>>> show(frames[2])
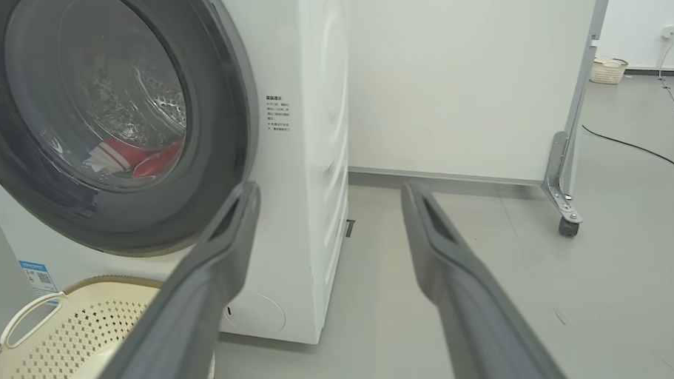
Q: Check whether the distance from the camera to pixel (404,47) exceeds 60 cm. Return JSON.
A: {"answer": true}
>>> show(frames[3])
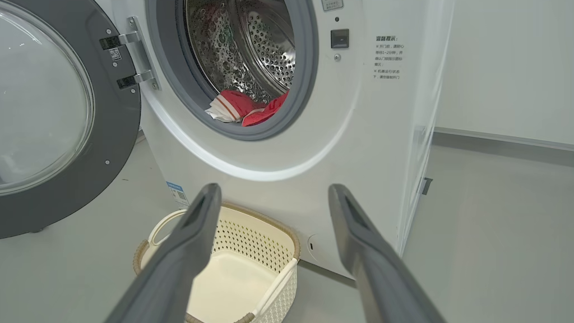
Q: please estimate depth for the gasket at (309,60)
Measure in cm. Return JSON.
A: {"answer_cm": 40}
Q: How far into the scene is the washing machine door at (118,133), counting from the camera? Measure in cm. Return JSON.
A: {"answer_cm": 52}
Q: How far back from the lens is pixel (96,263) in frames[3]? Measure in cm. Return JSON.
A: {"answer_cm": 70}
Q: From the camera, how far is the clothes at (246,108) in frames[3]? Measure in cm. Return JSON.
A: {"answer_cm": 57}
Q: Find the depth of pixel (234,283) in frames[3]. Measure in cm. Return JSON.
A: {"answer_cm": 61}
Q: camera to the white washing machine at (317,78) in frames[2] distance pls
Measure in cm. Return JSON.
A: {"answer_cm": 49}
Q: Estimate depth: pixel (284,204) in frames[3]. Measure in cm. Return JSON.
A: {"answer_cm": 55}
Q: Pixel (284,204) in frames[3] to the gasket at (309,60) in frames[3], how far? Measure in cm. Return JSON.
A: {"answer_cm": 27}
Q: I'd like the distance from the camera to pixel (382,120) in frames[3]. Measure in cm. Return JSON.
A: {"answer_cm": 38}
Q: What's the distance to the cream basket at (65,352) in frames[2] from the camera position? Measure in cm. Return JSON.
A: {"answer_cm": 59}
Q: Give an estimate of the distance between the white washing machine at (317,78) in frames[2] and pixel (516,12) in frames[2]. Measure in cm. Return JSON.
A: {"answer_cm": 68}
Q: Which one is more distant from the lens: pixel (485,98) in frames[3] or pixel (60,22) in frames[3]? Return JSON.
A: {"answer": "pixel (485,98) in frames[3]"}
